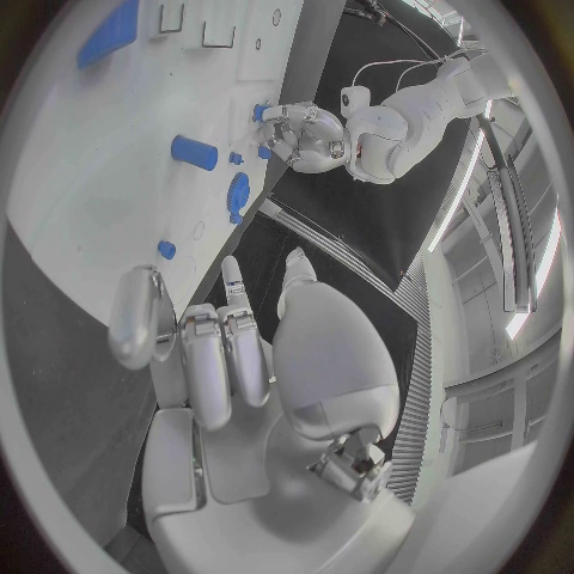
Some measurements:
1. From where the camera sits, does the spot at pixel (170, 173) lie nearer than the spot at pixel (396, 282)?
Yes
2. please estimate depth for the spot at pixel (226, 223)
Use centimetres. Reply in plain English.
I'd say 28.6cm.
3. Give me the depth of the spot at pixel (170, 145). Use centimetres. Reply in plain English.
About 9.2cm.
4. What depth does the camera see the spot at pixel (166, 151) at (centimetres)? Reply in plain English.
Looks like 9.1cm.
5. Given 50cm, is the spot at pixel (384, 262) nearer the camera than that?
No
